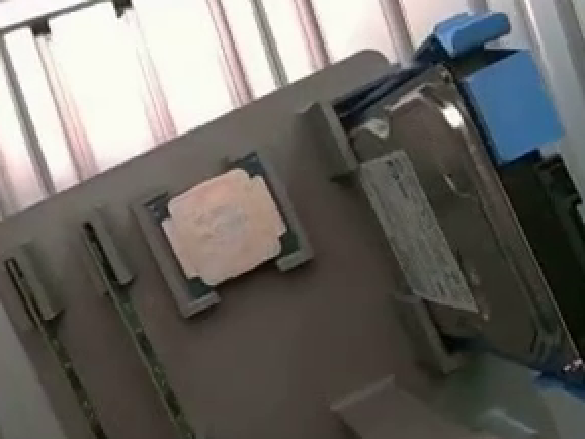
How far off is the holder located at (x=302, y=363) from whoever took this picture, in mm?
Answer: Around 366 mm.
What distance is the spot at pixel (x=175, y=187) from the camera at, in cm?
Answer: Around 35.9 cm.
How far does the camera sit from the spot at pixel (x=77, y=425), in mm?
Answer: Around 353 mm.
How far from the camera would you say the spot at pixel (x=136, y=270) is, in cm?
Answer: Around 35.5 cm.
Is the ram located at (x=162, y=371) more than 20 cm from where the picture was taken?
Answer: Yes.
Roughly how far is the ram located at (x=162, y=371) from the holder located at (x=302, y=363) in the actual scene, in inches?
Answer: Around 2.5 in.
